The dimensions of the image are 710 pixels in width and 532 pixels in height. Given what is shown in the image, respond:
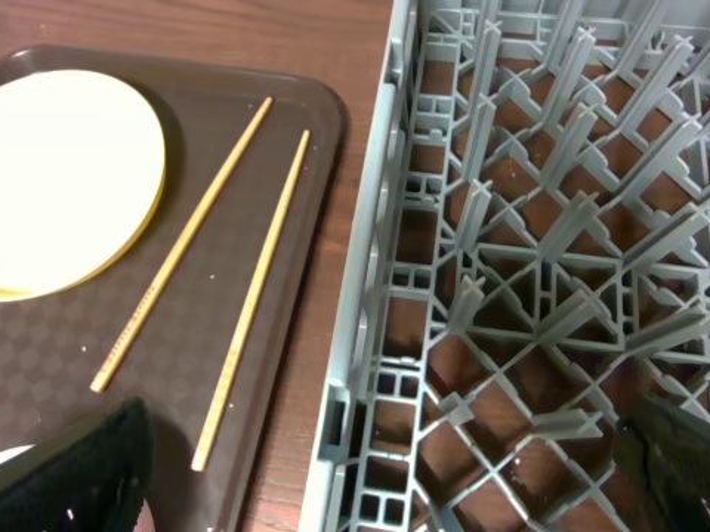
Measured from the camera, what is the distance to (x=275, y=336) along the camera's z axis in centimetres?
31.1

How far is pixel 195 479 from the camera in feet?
0.936

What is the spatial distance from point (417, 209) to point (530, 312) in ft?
0.328

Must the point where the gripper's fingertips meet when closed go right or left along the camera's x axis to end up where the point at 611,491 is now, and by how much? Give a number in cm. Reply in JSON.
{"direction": "right", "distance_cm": 4.0}

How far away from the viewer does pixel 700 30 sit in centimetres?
33.9

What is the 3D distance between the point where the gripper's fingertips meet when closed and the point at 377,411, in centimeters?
19.2

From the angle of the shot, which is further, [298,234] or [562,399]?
[298,234]

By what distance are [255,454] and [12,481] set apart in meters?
0.241

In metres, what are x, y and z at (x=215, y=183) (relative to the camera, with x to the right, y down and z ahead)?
(-0.101, -0.059, 0.352)

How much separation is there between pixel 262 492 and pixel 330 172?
0.709 ft

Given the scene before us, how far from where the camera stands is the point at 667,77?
28.1 cm

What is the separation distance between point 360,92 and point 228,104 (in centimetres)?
10.3

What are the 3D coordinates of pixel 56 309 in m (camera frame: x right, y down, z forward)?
(-0.202, 0.030, 0.335)

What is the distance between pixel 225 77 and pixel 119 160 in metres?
0.104

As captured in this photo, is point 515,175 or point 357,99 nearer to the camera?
point 515,175

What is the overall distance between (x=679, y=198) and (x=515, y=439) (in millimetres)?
197

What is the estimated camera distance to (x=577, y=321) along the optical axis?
10.43 inches

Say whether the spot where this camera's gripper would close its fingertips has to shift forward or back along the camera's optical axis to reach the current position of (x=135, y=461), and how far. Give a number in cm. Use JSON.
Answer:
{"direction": "back", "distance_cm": 2.2}

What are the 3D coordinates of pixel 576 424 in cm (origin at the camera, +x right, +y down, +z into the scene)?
(11.1, 8.0, 23.5)

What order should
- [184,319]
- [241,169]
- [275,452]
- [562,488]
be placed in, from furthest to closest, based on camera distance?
[241,169], [184,319], [275,452], [562,488]

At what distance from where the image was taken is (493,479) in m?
0.261

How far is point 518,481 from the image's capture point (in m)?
0.262

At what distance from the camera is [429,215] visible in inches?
12.72

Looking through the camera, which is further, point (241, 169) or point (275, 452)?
point (241, 169)

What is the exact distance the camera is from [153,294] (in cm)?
32.9

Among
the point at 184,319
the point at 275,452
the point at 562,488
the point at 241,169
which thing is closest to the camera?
the point at 562,488

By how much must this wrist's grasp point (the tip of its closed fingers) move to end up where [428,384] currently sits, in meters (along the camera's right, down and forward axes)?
(0.038, 0.036, 0.186)
